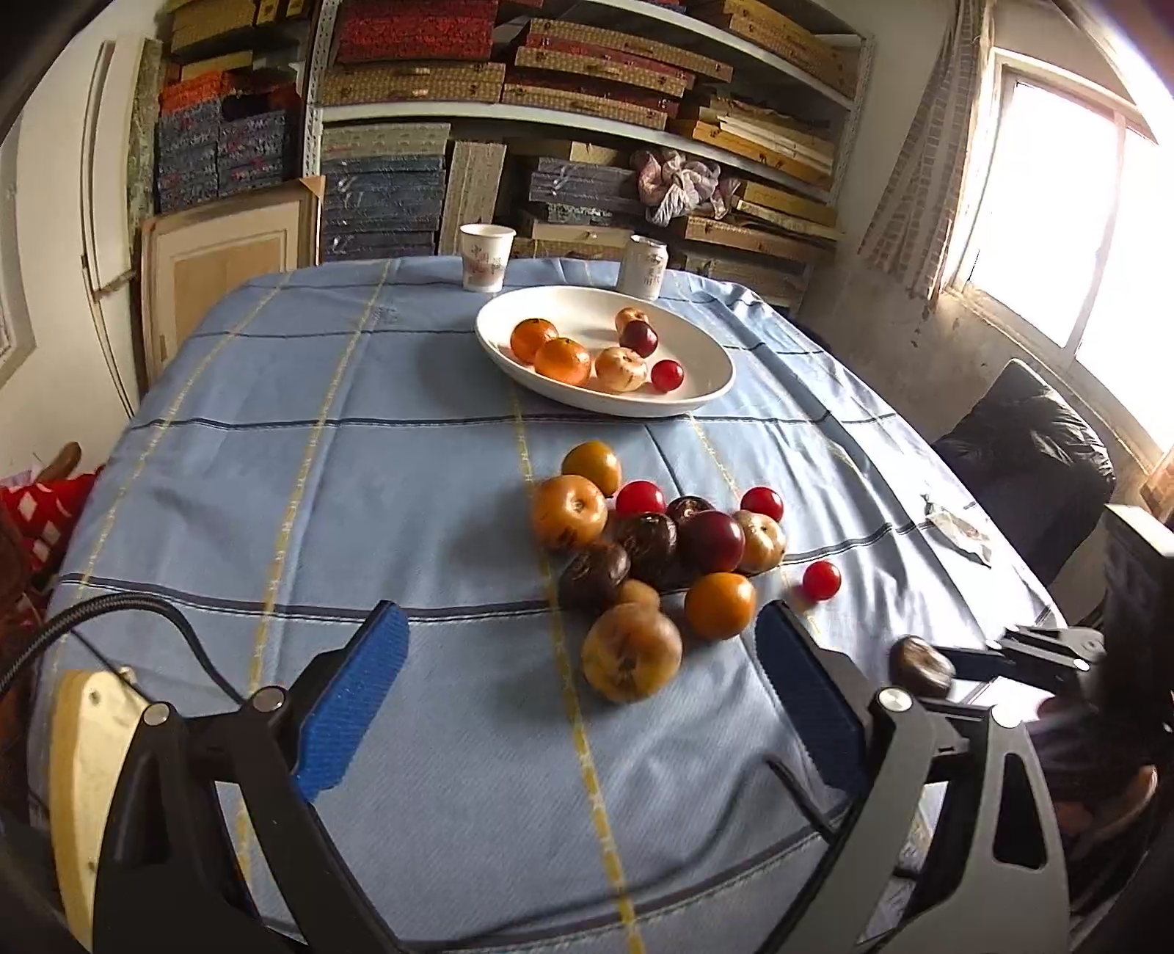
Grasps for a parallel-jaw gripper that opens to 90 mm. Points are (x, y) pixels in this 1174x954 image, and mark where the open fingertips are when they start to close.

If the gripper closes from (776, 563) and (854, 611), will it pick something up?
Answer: No

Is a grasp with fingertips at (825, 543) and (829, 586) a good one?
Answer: No

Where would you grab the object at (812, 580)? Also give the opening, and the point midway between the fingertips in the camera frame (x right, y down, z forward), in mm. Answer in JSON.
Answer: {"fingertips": [[812, 557], [820, 621]], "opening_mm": 54, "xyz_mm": [157, 69, 266]}

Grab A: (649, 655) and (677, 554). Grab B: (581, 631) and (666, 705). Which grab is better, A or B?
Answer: B

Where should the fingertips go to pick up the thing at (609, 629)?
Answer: [[566, 633], [680, 700]]

